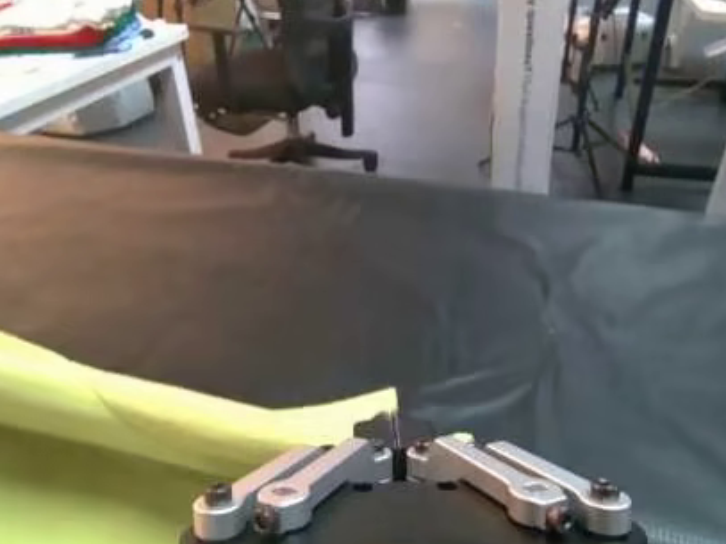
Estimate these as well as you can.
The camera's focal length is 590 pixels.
> I'd like to know the distance between the point at (27, 66) and the point at (147, 250). Report lengths in centimetres.
71.0
> Please verify whether the lens is less than 20 cm from the point at (618, 339).
no
> Tell me if the point at (470, 18) is farther away than the point at (93, 138).
yes
> How far does the point at (414, 84) lie from the point of view of this shot (centimetres)?
339.4
